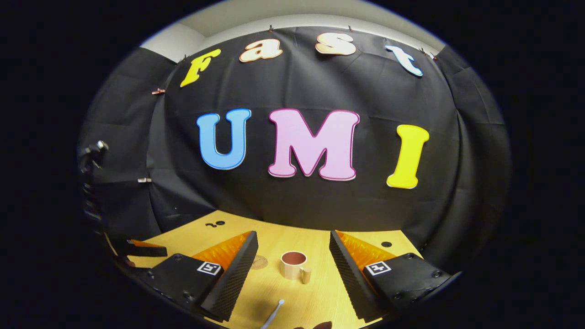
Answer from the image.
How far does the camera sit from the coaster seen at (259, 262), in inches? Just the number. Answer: 16.3
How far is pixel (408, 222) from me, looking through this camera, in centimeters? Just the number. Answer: 52.9
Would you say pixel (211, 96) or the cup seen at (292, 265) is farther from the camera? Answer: pixel (211, 96)
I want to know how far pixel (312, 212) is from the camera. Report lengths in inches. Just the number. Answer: 25.0
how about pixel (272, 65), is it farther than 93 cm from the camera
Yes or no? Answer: No.
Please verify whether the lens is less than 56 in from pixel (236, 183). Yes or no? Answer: Yes.
